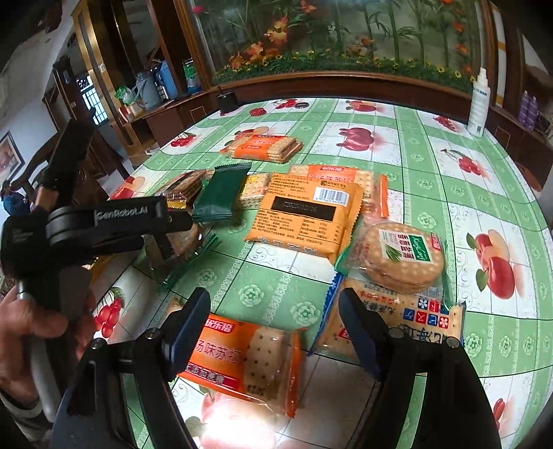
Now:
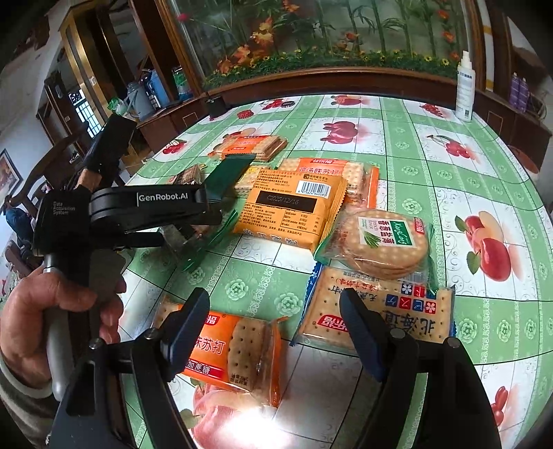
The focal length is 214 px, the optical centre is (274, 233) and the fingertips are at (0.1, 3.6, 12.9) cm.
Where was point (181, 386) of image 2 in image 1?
[189, 393]
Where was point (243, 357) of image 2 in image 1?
[260, 368]
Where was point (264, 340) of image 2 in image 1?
[282, 350]
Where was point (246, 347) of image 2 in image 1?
[263, 357]
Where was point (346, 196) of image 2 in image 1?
[361, 205]
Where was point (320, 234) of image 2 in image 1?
[340, 244]
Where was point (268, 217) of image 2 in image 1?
[285, 225]
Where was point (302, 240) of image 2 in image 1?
[322, 249]
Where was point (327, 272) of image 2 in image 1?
[347, 283]
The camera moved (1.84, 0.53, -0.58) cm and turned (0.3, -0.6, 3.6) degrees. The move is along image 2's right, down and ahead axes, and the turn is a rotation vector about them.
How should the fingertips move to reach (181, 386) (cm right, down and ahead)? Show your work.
In image 1: (189, 393)
Lens distortion: too large to triangulate
Depth ≈ 12.9 cm
Right of the camera ≈ -7.5 cm
Down from the camera ≈ 12.6 cm
Offset = (right, down, depth) − fingertips = (-7.5, 12.6, 12.9) − (0.1, 3.6, 12.9) = (-7.6, 9.0, 0.0) cm
If I closed now, would that point be between the fingertips? no
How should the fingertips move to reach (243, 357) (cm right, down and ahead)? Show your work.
In image 1: (260, 368)
Lens distortion: too large to triangulate
Depth ≈ 12.4 cm
Right of the camera ≈ -2.1 cm
Down from the camera ≈ 8.3 cm
Offset = (right, down, depth) − fingertips = (-2.1, 8.3, 12.4) − (0.1, 3.6, 12.9) = (-2.2, 4.7, -0.5) cm
If I closed now, would that point be between the fingertips? no
